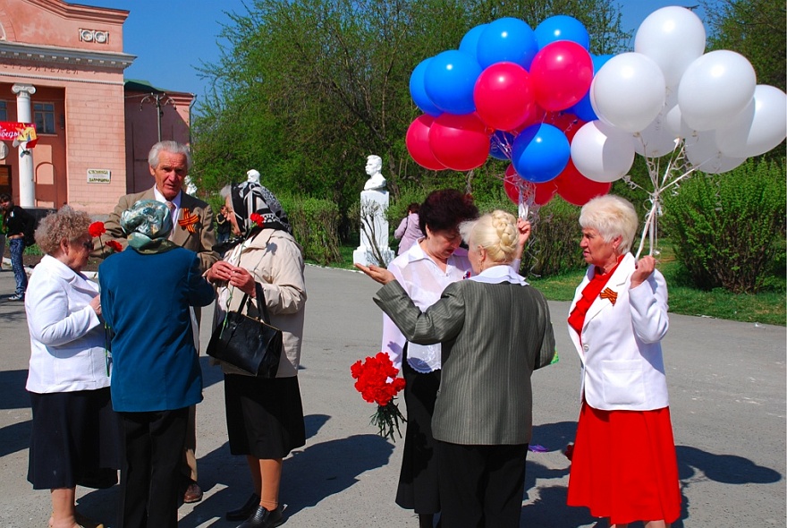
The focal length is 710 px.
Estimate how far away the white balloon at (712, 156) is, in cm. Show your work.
Edges: (690, 136), (729, 171)
Actual span ~ 29.0 cm
Span in pixels = sqrt((729 - 690)**2 + (171 - 136)**2) = 52 px
Depth = focal length * actual span / span in pixels = 710 * 29.0 / 52 = 396.0 cm
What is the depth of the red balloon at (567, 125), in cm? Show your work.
Edges: (545, 113), (574, 135)
Actual span ~ 23.0 cm
Span in pixels = sqrt((574 - 545)**2 + (135 - 113)**2) = 36 px
Depth = focal length * actual span / span in pixels = 710 * 23.0 / 36 = 453.6 cm
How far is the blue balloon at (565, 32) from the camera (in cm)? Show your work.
Edges: (534, 33), (588, 33)
Actual span ~ 35.0 cm
Span in pixels = 588 - 534 = 54 px
Depth = focal length * actual span / span in pixels = 710 * 35.0 / 54 = 460.2 cm
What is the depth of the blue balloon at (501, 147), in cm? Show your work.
Edges: (503, 131), (499, 160)
Actual span ~ 19.4 cm
Span in pixels = sqrt((503 - 499)**2 + (160 - 131)**2) = 29 px
Depth = focal length * actual span / span in pixels = 710 * 19.4 / 29 = 475.0 cm
